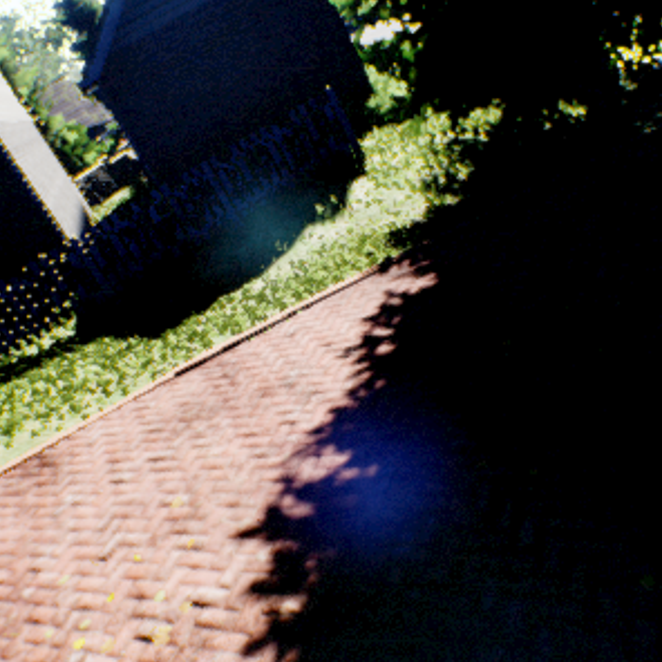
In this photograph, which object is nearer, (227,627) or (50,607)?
(227,627)

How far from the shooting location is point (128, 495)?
6904mm

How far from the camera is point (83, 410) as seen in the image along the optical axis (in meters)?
9.52

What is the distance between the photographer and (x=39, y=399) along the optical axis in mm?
10488

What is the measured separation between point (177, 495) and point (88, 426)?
2.88 meters

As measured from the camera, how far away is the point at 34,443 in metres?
9.16

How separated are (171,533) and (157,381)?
345cm

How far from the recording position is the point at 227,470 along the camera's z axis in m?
6.61

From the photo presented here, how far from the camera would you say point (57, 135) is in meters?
38.4

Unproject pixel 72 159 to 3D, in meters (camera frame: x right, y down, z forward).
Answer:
(-14.23, -9.32, 38.80)

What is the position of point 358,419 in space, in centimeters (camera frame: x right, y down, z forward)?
(24, 81, 653)

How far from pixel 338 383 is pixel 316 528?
2166mm

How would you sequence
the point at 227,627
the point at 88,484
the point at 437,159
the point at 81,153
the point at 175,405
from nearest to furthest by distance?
the point at 227,627, the point at 88,484, the point at 175,405, the point at 437,159, the point at 81,153

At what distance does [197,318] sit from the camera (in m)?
11.1

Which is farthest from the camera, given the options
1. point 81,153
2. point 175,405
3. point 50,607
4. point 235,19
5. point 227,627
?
point 81,153

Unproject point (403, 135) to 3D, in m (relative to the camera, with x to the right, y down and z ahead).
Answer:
(1.41, -3.89, 14.38)

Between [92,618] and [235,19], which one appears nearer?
[92,618]

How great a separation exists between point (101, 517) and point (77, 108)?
58717 mm

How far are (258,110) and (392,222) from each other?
18.6 feet

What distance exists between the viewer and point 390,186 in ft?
41.0

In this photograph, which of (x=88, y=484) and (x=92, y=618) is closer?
(x=92, y=618)

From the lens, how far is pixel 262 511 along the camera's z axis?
19.1 feet

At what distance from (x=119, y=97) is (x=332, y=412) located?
10652 millimetres
